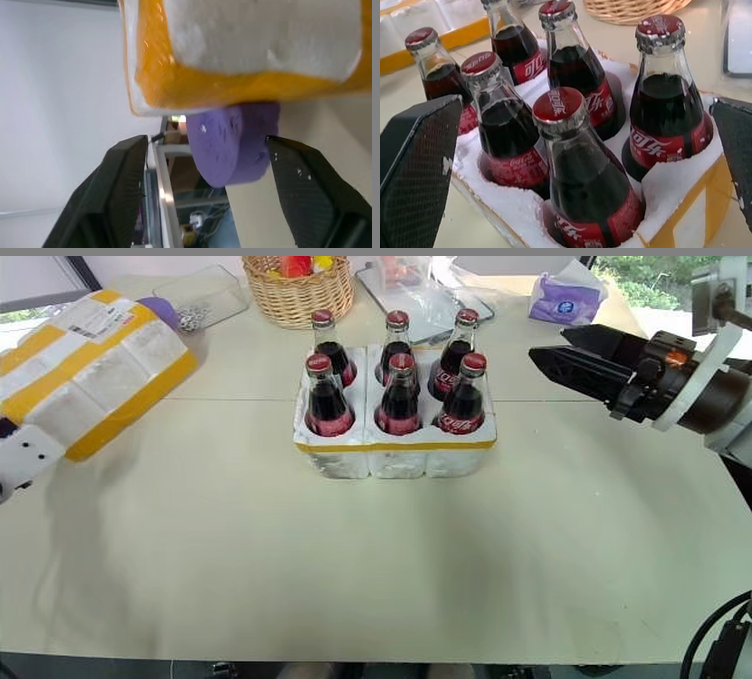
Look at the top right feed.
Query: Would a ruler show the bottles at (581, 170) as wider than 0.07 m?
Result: No
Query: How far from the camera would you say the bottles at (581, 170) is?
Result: About 0.175 m from the camera.
